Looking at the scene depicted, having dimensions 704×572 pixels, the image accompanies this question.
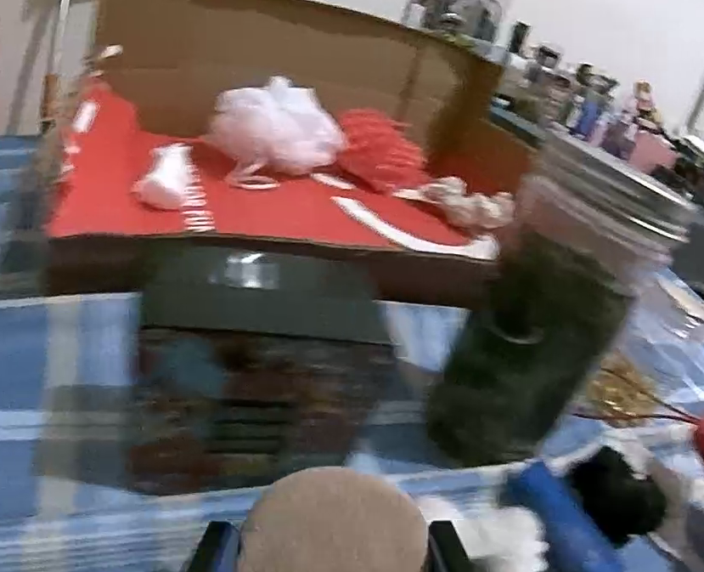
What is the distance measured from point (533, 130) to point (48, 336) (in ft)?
3.539

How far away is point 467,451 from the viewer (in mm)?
192

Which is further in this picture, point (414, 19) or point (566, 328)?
point (414, 19)

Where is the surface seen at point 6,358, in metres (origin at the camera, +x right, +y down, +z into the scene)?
(-0.131, 0.021, 0.166)

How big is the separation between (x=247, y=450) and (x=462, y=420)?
88mm

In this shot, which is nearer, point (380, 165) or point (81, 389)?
point (81, 389)

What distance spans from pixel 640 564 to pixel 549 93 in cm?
131.8

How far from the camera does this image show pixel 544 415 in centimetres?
18.0

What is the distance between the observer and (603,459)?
17.9cm

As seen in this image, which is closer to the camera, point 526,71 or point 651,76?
point 526,71

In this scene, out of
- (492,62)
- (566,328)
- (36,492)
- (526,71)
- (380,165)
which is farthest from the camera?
(526,71)

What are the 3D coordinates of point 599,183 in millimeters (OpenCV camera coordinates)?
(73, -34, 143)

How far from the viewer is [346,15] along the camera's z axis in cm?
41.9

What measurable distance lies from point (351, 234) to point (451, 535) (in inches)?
9.75

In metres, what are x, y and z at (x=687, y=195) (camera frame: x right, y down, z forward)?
(1.048, -0.346, 1.394)

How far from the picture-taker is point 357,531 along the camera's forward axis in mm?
103

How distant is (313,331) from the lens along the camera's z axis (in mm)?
127

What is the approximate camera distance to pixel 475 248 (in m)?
0.386

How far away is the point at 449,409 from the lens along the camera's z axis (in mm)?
195

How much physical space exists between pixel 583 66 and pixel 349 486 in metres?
1.630

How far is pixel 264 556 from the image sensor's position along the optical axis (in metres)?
0.099

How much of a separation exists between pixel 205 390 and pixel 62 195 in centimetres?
11.6

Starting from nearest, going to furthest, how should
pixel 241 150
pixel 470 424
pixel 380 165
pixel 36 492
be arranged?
pixel 36 492, pixel 470 424, pixel 241 150, pixel 380 165
